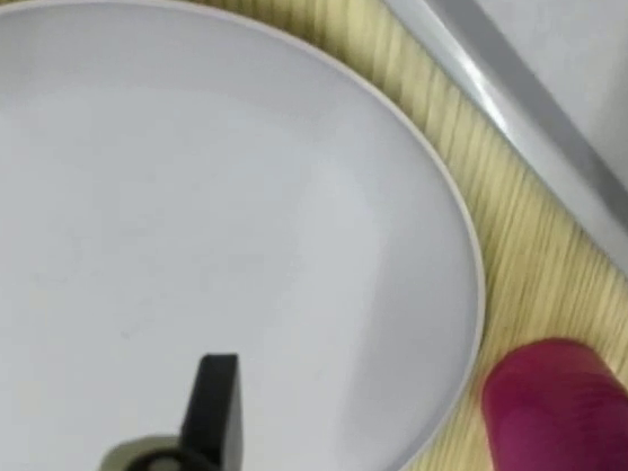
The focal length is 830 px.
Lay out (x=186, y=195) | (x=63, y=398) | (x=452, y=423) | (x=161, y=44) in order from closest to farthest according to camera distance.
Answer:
(x=161, y=44), (x=186, y=195), (x=63, y=398), (x=452, y=423)

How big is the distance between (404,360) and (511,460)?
60mm

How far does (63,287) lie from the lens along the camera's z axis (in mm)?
312

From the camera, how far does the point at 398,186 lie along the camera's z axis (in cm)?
29.7

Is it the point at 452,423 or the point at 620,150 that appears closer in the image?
the point at 620,150

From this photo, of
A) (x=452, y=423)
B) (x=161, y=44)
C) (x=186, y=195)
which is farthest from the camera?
(x=452, y=423)

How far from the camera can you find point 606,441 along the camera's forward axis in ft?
0.951

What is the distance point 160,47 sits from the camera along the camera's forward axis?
268 millimetres

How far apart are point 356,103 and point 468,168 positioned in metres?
0.051

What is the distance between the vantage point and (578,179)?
0.292 meters

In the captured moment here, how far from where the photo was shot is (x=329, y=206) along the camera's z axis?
11.90 inches

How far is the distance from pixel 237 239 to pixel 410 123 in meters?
0.078

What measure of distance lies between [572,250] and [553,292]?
0.020 metres

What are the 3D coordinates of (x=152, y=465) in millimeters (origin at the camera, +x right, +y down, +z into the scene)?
(-23, 32, 114)

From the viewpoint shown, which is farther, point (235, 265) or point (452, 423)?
point (452, 423)

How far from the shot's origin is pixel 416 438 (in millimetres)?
358

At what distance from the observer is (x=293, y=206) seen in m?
0.302

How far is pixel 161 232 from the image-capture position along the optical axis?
0.304m

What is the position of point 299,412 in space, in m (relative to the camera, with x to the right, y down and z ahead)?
(-0.006, 0.077, 0.354)

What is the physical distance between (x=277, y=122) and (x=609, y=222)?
125 millimetres

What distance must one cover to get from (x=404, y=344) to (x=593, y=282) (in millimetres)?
80

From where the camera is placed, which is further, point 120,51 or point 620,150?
point 620,150

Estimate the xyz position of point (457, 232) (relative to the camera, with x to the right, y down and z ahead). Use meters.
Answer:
(0.052, -0.001, 0.305)
